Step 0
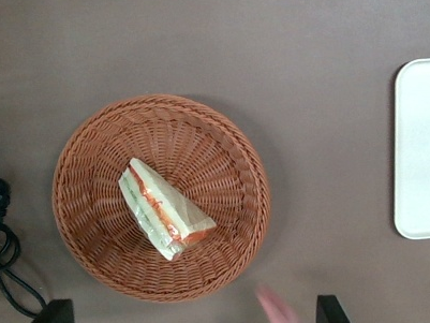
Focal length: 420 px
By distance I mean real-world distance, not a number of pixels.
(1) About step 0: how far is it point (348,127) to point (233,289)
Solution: Close to 30.5 centimetres.
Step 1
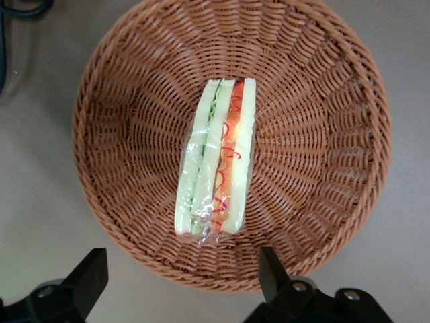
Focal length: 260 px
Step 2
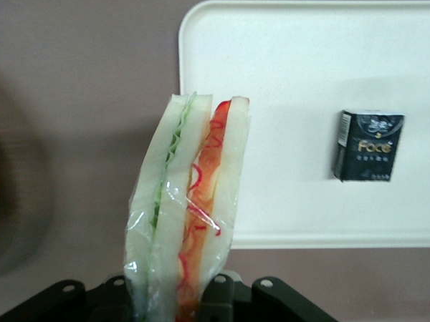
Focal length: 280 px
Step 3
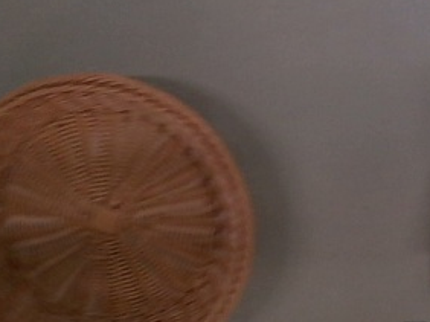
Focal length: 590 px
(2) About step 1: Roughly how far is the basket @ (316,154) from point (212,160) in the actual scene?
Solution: I get 12.8 centimetres.
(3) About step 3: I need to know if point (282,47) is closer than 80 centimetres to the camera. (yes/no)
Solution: yes
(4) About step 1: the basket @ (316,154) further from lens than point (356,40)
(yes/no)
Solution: yes
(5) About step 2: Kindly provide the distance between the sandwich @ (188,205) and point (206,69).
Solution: Estimated: 20.3 centimetres.
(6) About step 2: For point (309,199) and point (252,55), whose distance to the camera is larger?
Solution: Point (309,199), I'd say.
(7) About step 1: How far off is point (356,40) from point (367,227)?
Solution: 20.1 centimetres
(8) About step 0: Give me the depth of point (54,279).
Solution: Close to 66.5 centimetres.
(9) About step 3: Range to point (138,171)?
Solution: Approximately 59.7 centimetres.
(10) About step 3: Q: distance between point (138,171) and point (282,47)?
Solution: Approximately 18.6 centimetres.
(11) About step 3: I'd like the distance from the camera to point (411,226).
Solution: About 58.0 centimetres.
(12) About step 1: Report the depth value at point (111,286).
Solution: Roughly 34.8 centimetres from the viewpoint.
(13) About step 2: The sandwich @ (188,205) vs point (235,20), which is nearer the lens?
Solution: The closer one is the sandwich @ (188,205).
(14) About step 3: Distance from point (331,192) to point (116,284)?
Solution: I'd say 23.7 centimetres.
